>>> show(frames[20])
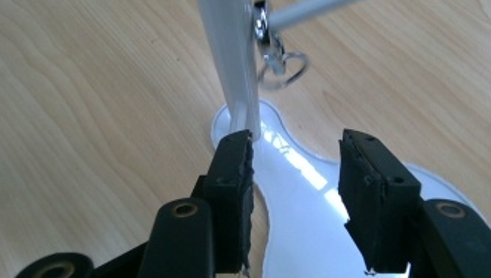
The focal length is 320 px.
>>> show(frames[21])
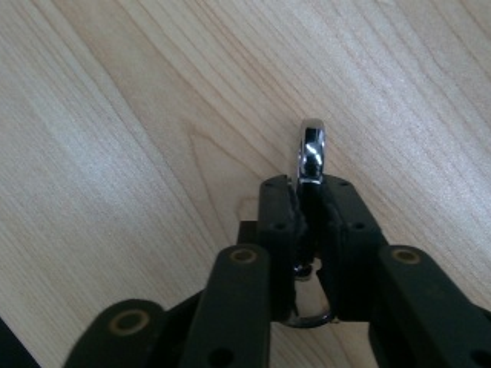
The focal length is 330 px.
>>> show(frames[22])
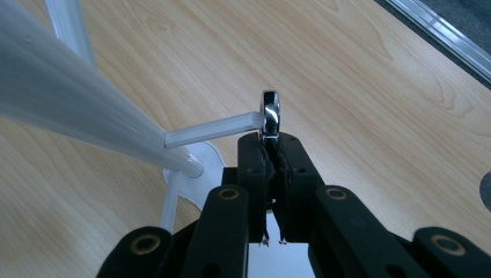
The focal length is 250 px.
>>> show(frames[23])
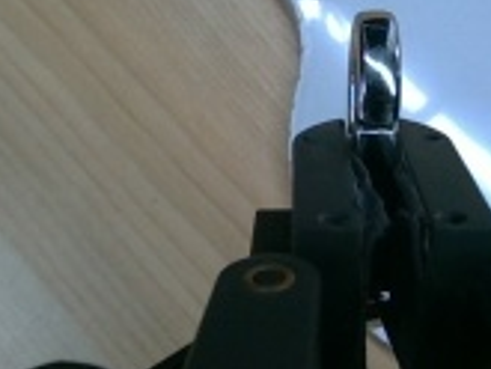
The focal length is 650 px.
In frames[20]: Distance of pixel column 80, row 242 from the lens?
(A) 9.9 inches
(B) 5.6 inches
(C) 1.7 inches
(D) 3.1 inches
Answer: A
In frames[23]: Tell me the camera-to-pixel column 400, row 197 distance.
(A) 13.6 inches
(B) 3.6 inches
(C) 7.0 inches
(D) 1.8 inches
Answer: B
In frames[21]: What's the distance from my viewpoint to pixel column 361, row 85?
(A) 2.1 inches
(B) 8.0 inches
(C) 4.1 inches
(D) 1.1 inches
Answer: C
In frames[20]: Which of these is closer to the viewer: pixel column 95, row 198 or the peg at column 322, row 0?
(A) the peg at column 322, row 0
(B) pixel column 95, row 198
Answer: A
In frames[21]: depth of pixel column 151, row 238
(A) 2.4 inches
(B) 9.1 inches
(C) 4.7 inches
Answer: C
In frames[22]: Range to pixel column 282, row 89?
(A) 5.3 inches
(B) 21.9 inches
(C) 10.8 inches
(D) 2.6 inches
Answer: C
